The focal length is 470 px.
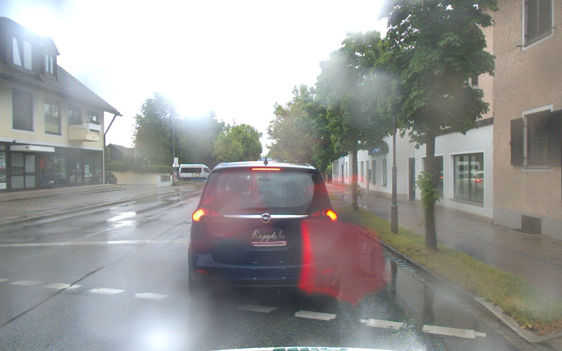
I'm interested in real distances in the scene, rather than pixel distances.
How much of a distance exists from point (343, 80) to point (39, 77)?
69.9ft

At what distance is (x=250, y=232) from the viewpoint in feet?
16.4

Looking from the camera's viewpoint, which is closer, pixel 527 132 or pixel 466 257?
pixel 466 257

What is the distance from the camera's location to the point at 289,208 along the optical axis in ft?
16.4

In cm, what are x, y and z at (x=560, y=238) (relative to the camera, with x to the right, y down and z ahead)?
(593, 136, 1021)

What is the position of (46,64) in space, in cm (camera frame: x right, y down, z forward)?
(-1632, -705, 3230)

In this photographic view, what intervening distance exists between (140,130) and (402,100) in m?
50.8

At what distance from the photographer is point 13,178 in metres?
26.3

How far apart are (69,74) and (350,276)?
135 feet

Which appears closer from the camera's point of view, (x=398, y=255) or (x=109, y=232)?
(x=398, y=255)

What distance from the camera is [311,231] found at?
5.04 m

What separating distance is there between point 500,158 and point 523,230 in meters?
2.41

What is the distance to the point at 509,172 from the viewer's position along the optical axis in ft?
41.8

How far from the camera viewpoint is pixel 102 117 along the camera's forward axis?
3904 cm

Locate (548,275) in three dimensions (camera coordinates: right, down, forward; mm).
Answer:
(3744, 1406, 6744)

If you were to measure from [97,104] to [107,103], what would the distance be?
4917 mm

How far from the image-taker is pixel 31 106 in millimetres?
28427

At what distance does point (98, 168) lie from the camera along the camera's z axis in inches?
1540

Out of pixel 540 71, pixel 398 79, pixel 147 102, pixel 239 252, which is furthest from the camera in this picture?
pixel 147 102

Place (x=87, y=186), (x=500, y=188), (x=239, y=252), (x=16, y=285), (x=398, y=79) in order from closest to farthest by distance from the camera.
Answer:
(x=239, y=252), (x=16, y=285), (x=398, y=79), (x=500, y=188), (x=87, y=186)

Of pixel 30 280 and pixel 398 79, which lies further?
pixel 398 79

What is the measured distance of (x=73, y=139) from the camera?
32857mm

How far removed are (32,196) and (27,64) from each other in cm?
805
